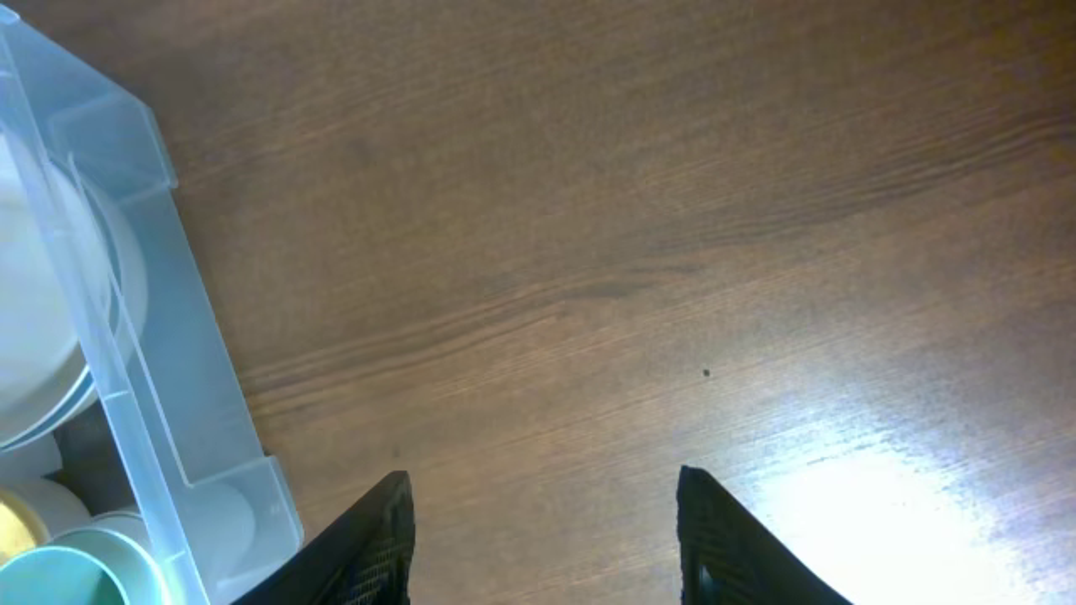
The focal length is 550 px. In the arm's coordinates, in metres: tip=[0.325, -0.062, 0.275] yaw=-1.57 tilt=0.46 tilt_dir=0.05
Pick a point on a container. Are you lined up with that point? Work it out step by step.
Container: at (76, 125)
Where the gripper would land: (545, 363)
Error right in the picture ≈ -0.291 m
Error up in the picture ≈ 0.150 m
Picture right, in the arm's axes = (cos(yaw), sin(yaw)) = (cos(-1.57), sin(-1.57)) = (0.001, -1.000)
Picture up, in the arm's axes = (-sin(yaw), cos(yaw)) = (1.000, 0.001)
Move = error right * picture right + error up * picture up = -0.291 * (0.001, -1.000) + 0.150 * (1.000, 0.001) = (0.150, 0.291) m
Goal = tip + move = (0.325, -0.062) + (0.150, 0.291) = (0.475, 0.229) m
Length of the move = sqrt(0.150^2 + 0.291^2) = 0.327 m
Lined up (within 0.02 m)? 0.327 >= 0.02, so no
